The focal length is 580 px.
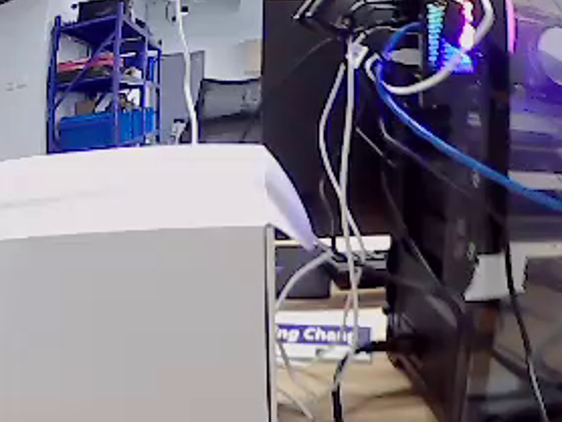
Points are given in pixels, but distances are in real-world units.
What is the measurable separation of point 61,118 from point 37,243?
13.487 ft

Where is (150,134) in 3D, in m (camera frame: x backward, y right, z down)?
(-4.845, -1.145, -0.699)

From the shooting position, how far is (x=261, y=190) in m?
0.408

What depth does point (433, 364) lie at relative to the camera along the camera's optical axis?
0.473 m

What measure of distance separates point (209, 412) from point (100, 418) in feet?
0.306

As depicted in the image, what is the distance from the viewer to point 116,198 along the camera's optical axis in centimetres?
40.1

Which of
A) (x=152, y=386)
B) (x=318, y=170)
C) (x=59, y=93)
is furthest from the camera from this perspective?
(x=59, y=93)

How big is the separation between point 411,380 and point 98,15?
426.6cm

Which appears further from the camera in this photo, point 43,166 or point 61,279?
point 43,166

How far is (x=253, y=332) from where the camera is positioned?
40.5 centimetres

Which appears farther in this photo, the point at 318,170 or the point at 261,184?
the point at 318,170

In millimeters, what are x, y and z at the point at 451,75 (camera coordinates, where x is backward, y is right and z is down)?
(-388, 120, -102)

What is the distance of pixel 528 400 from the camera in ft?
1.336

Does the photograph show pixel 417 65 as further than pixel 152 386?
Yes

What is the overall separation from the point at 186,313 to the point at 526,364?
25.3 cm

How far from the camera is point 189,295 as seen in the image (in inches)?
15.56

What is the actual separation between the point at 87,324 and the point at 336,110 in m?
0.284

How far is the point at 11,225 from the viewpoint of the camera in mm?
382

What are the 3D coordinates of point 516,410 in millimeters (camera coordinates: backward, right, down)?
(-408, 188, 157)

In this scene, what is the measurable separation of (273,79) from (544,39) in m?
0.279

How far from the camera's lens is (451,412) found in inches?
16.77

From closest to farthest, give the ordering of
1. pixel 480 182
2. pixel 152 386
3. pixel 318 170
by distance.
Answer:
1. pixel 480 182
2. pixel 152 386
3. pixel 318 170

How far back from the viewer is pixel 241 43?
492.4 cm
